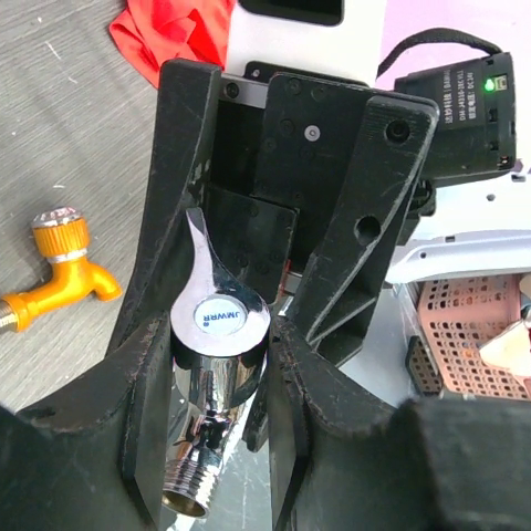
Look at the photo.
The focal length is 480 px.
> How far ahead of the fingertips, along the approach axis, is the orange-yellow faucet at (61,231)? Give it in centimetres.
About 15.8 cm along the axis.
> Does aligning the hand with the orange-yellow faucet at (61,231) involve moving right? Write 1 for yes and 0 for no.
0
